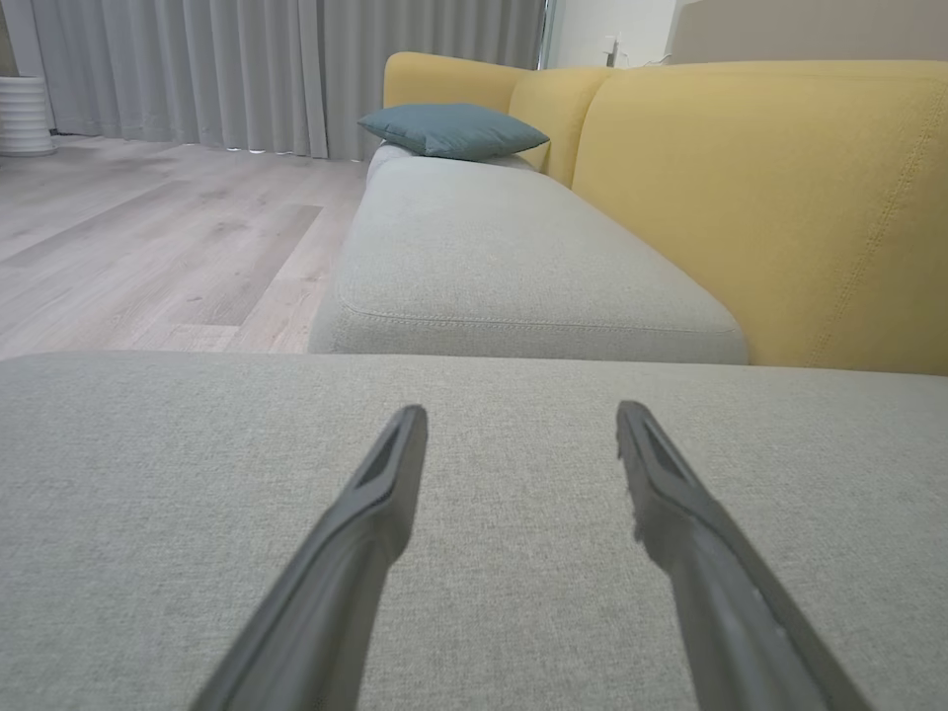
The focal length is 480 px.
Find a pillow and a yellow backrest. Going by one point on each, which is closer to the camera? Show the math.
Pillow: at (463, 131), depth ≈ 148.9 cm
Yellow backrest: at (849, 189), depth ≈ 55.0 cm
Compare the depths: 55.0 < 148.9
Closer: yellow backrest
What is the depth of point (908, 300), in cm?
56.5
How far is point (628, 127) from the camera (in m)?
1.14
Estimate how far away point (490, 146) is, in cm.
154.1
